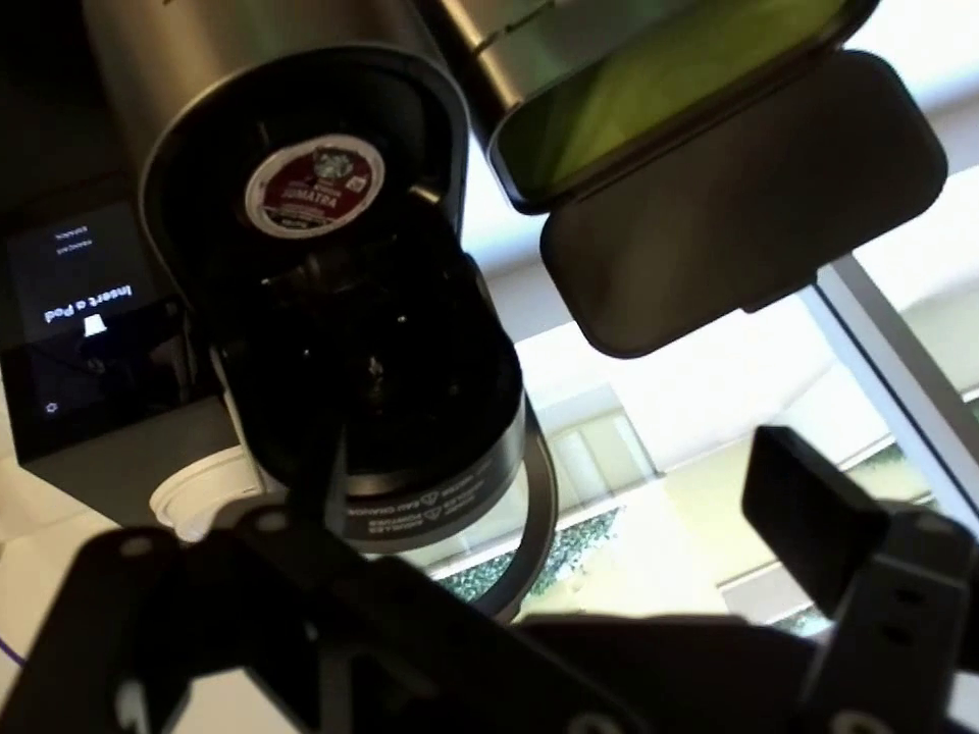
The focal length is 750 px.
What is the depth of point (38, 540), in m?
0.919
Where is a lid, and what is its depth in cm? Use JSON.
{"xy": [399, 399], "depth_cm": 28.6}
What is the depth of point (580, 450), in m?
1.838
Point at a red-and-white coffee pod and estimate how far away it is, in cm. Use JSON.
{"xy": [314, 189], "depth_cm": 26.5}
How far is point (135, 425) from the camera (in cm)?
29.8
